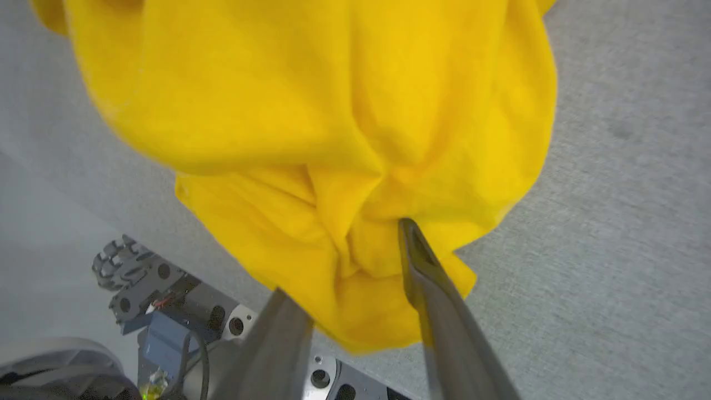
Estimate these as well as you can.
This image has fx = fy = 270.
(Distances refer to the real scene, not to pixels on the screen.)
Point (101, 156) lies at a distance from point (537, 279) of about 272 millimeters.
Checking point (540, 334) against point (101, 156), the one with less depth is point (540, 334).
The camera is separated from point (596, 169) by 106 millimeters.
